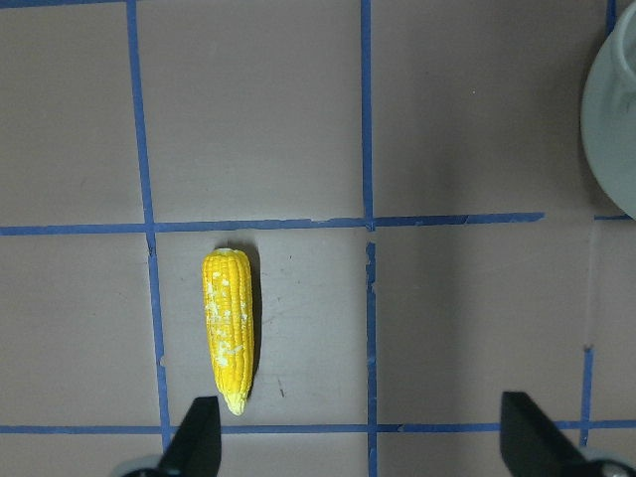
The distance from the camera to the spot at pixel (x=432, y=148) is 0.475 m.
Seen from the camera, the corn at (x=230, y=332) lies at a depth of 0.465 m.
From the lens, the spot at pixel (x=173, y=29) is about 0.465 m away.
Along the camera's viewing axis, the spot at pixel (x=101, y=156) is 0.486 m out.
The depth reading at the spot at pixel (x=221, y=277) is 0.455 m.
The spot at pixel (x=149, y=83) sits 0.474 m from the camera.
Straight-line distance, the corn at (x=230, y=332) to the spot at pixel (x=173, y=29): 0.311 m.
